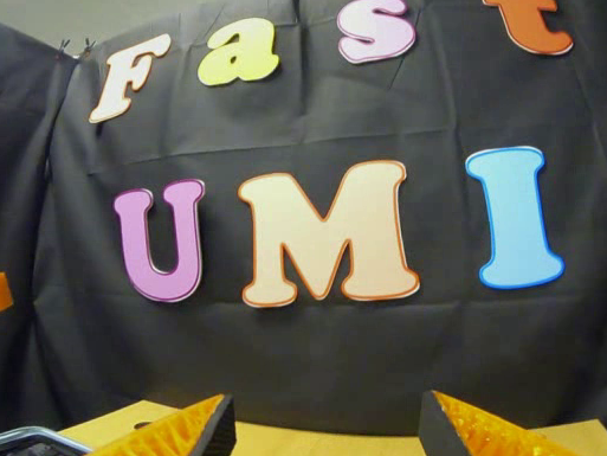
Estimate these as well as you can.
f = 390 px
- the point at column 328, row 371 range from camera: 0.75m.
- the point at column 549, row 14 distance from lens: 0.68m.
- real distance the point at column 420, row 263 to the point at column 549, row 14: 0.81m.
- camera depth of the point at column 192, row 53: 1.02m.
- the point at column 83, row 314 depth estimate: 1.00m.
- distance from camera to the point at column 518, row 438: 0.09m.
